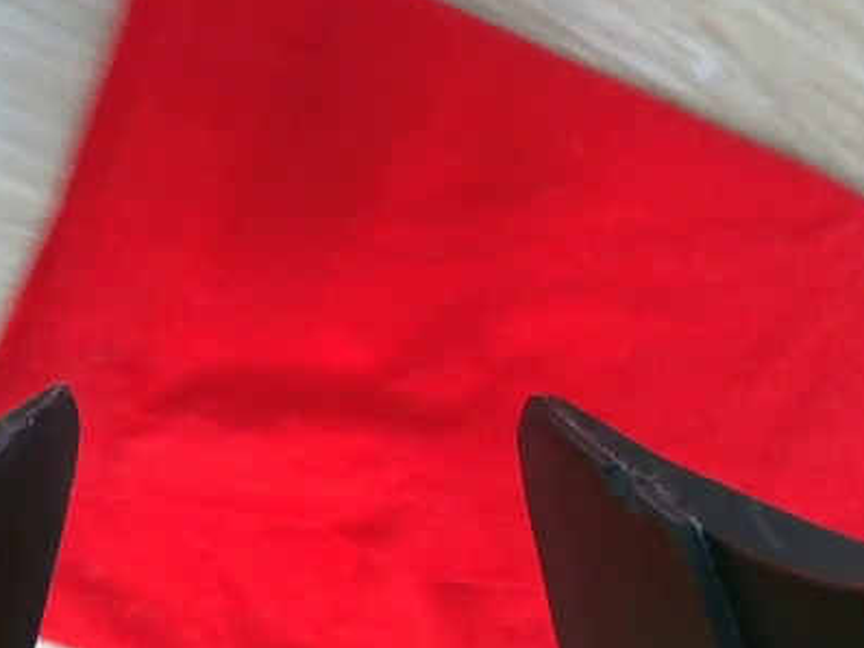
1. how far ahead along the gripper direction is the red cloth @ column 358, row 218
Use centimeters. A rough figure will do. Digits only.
7
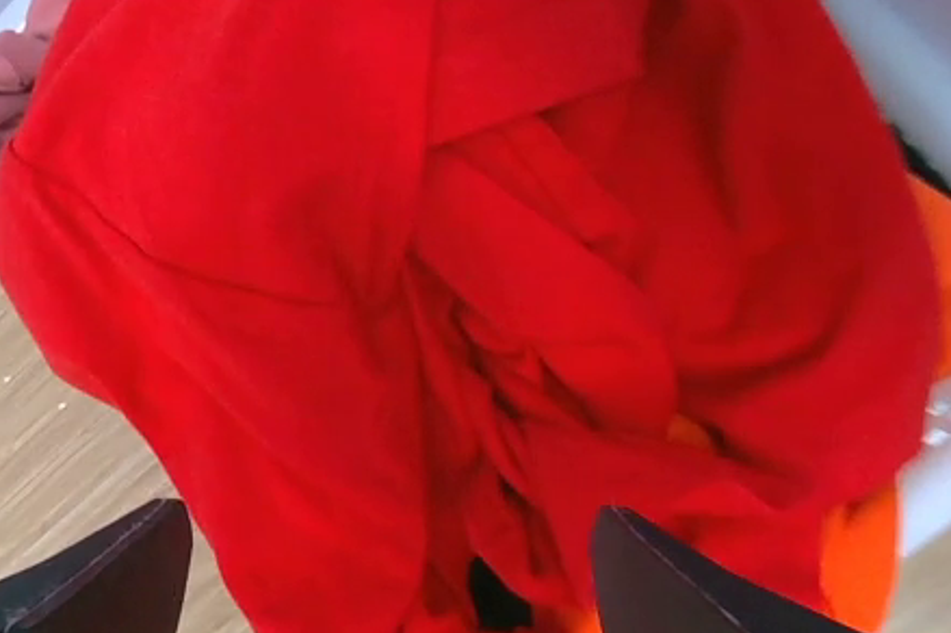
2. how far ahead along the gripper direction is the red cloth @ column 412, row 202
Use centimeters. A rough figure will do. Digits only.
9
